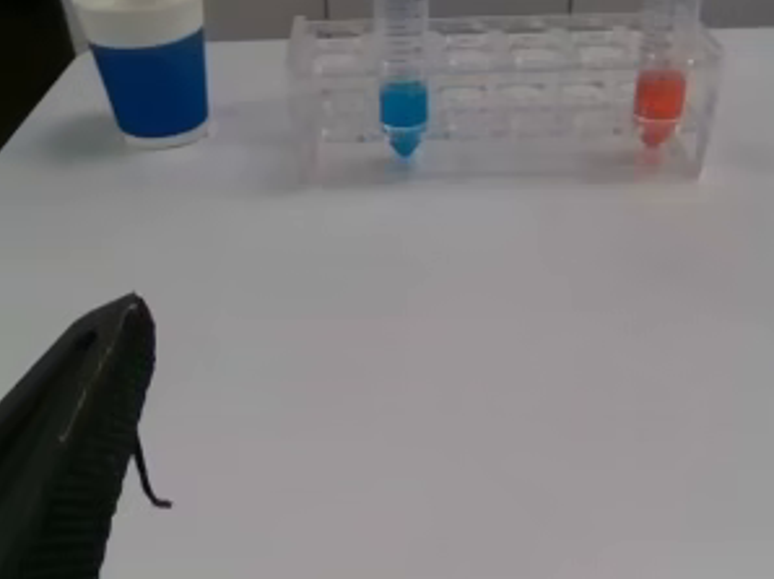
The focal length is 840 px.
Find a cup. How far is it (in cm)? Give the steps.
Position in the image: (136, 6)
Opposite edges: (97, 61), (204, 56)
Apparent size = sqrt((204 - 97)**2 + (61 - 56)**2) = 107 px
Real size ~ 6.3 cm
Depth = focal length * real size / apparent size = 840 * 6.3 / 107 = 49.5 cm
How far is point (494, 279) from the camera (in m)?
0.419
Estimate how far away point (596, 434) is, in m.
0.337
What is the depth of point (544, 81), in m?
0.468
